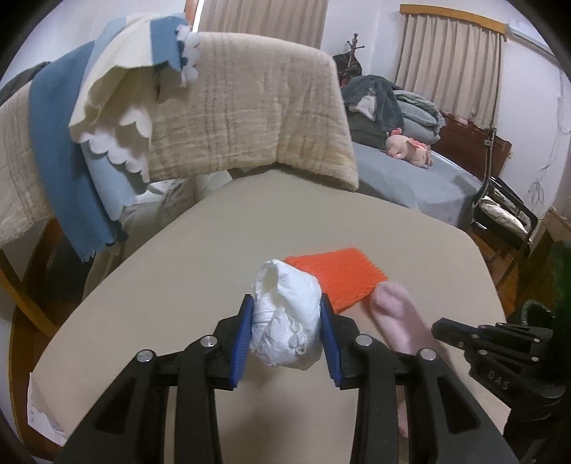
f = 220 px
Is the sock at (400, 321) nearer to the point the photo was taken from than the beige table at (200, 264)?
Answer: yes
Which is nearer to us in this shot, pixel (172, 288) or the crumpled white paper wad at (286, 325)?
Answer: Should be the crumpled white paper wad at (286, 325).
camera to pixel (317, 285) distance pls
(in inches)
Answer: Depth: 4.4 in.
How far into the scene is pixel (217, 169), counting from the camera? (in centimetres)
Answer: Its depth is about 37.2 cm.
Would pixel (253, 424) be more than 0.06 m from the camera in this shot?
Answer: yes
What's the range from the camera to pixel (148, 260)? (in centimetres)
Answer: Roughly 22.7 cm from the viewpoint.
